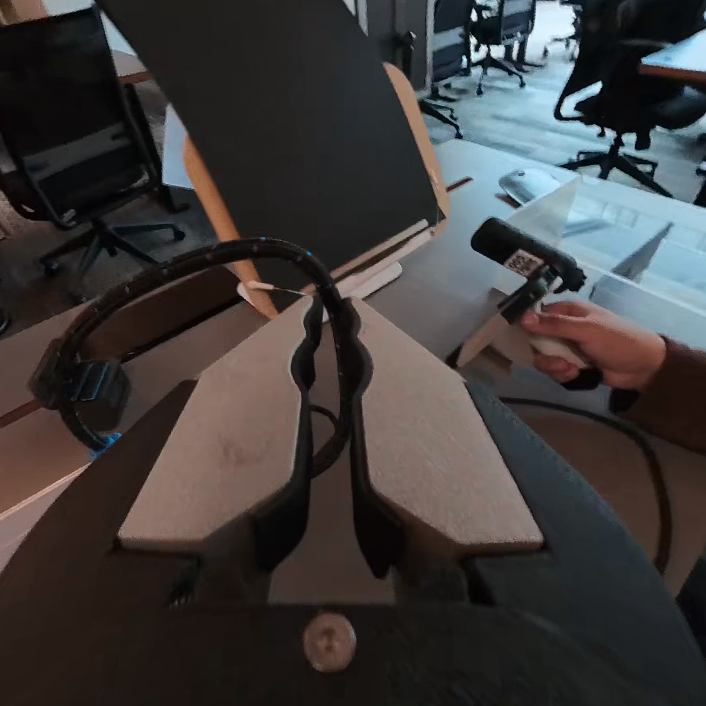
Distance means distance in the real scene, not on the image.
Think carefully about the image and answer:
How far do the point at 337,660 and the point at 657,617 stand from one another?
41 mm

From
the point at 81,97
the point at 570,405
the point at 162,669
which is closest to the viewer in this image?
the point at 162,669

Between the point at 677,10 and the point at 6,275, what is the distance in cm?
310.2

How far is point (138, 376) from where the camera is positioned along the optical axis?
0.55 meters

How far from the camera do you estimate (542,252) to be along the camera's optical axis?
47.4 centimetres

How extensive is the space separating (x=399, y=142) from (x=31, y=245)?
242.0 centimetres

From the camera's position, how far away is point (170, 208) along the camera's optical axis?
246.7 cm

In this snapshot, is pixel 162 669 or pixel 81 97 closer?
pixel 162 669

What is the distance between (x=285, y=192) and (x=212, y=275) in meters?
0.28

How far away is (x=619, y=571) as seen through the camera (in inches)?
2.50

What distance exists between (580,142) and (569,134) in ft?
0.60

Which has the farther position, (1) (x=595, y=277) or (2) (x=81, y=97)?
(2) (x=81, y=97)

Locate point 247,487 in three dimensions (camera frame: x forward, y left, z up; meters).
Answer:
(0.072, 0.018, -0.022)

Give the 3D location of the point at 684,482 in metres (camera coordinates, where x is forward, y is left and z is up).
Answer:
(0.433, -0.314, -0.122)

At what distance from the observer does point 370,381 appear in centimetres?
9.7

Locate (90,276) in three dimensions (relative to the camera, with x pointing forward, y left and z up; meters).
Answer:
(1.981, 1.252, 0.368)

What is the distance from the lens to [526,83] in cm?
383.8

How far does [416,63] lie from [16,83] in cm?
126.3

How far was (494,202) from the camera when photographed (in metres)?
0.83

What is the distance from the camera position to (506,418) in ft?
0.29

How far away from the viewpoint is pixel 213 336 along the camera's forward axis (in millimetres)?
598

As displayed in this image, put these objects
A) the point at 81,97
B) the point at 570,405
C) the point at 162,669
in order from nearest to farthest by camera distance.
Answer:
1. the point at 162,669
2. the point at 570,405
3. the point at 81,97
